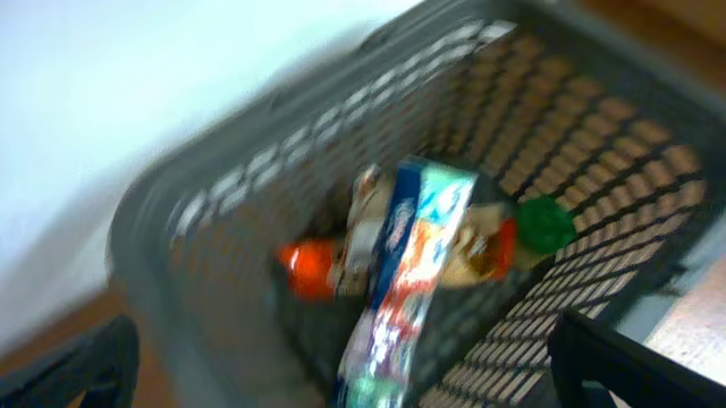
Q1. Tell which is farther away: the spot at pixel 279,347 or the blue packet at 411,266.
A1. spot at pixel 279,347

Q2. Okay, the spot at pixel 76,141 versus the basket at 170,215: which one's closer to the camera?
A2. basket at 170,215

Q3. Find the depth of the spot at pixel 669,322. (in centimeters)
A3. 48

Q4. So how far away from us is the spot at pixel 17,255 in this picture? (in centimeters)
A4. 38

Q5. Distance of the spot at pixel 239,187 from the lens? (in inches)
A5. 13

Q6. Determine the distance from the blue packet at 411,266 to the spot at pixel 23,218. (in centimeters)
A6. 38

